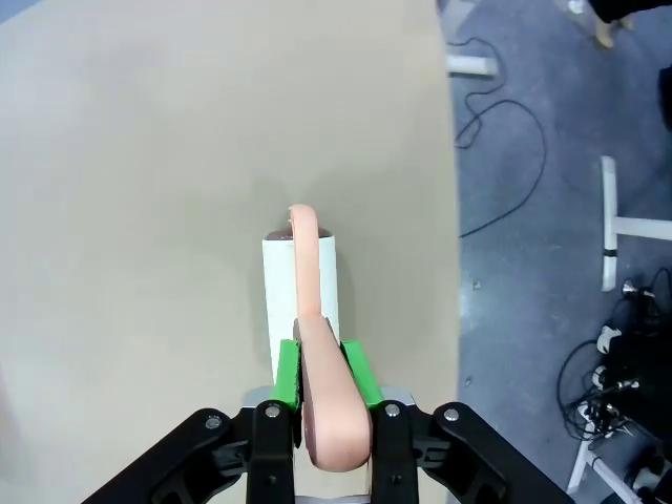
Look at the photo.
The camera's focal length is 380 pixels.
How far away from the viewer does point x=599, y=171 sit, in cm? 108.3
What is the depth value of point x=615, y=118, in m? 1.059
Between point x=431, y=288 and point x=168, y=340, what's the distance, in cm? 19.9
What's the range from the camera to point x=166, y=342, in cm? 26.5
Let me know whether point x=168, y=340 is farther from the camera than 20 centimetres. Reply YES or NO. YES
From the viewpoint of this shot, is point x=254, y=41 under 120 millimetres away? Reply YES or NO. NO
